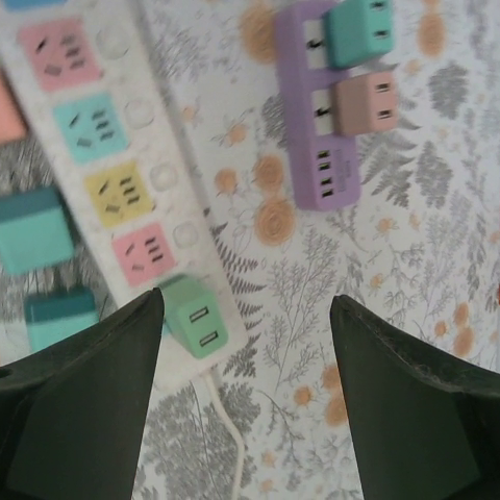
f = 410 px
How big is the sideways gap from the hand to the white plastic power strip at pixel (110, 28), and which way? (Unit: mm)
81 mm left, approximately.

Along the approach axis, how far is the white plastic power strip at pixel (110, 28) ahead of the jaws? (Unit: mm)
170 mm along the approach axis.

